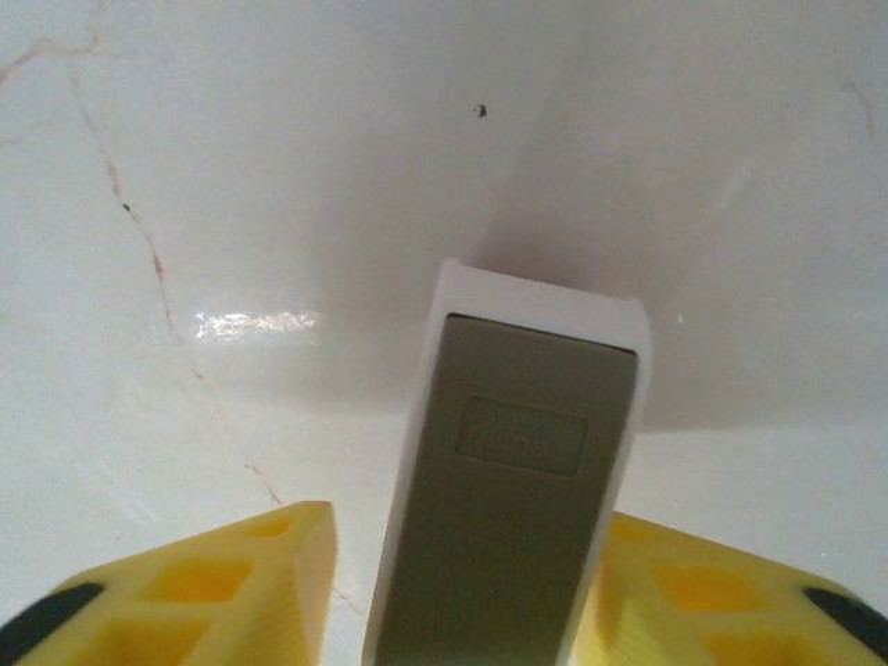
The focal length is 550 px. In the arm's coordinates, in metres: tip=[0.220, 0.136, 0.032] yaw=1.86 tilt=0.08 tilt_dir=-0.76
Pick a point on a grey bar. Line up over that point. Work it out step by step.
Grey bar: at (521, 418)
Where the gripper would land: (449, 528)
Offset right in the image ≈ 0.009 m
Offset up in the image ≈ 0.032 m
Image right, in the arm's axes = (cos(yaw), sin(yaw)) = (cos(1.86), sin(1.86)) = (-0.285, 0.958)
Image up, in the arm's axes = (-sin(yaw), cos(yaw)) = (-0.958, -0.285)
Move = offset right · image right + offset up · image up = 0.009 · (-0.285, 0.958) + 0.032 · (-0.958, -0.285) = (-0.033, 0.000) m
New position = tip + move = (0.220, 0.136) + (-0.033, 0.000) = (0.187, 0.136) m
Length of the move = √((-0.033)² + 0.000²) = 0.033 m
Lined up before moving (within 0.02 m)? 0.033 ≥ 0.02, so no
